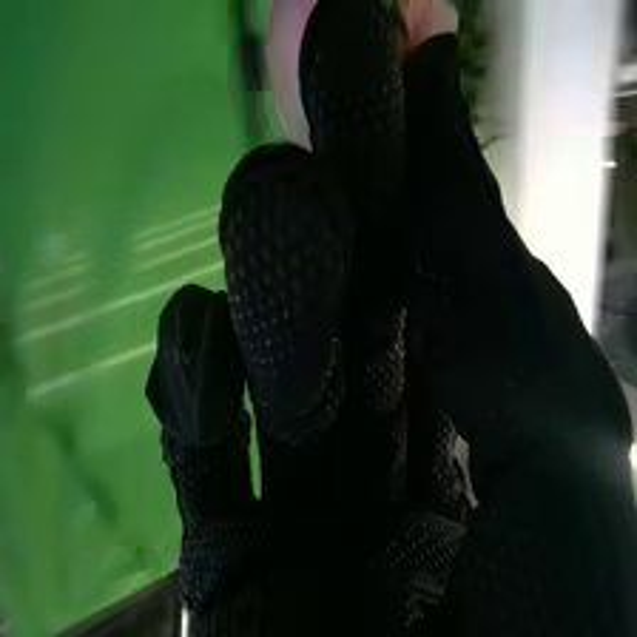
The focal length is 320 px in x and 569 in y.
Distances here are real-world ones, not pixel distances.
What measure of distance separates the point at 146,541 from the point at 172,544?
88mm

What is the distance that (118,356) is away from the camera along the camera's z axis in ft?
3.431

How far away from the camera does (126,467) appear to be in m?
1.100

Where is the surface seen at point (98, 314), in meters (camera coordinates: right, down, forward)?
(-0.713, -0.003, 1.016)

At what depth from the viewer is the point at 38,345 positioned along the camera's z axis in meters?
0.970

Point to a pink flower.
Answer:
(291,63)

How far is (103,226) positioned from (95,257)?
2.46 inches

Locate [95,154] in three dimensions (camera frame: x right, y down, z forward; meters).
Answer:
(-0.675, -0.270, 0.949)

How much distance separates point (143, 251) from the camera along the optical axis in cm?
102.3

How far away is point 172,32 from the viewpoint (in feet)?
3.092

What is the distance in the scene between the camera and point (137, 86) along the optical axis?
0.946 meters

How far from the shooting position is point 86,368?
1024 mm

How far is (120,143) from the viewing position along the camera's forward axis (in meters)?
0.962

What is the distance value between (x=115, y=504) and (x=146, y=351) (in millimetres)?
336

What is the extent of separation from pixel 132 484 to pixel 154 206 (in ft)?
1.822
